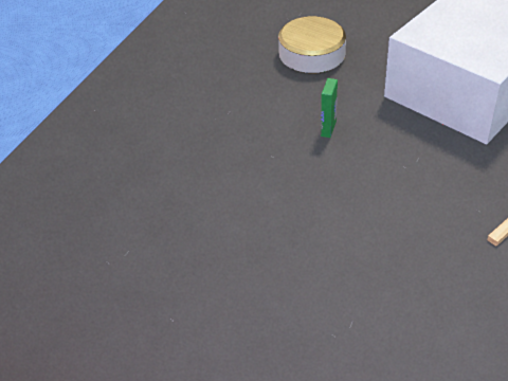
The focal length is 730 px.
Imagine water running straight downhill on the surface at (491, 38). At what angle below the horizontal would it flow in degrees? 0 degrees
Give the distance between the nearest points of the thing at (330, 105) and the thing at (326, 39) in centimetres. 8.8 centimetres
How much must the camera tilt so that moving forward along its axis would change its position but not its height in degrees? 45 degrees
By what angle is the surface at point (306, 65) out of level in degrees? 90 degrees
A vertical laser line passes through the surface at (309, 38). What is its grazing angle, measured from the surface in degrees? 90 degrees
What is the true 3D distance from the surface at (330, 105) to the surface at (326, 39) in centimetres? 14.6 centimetres
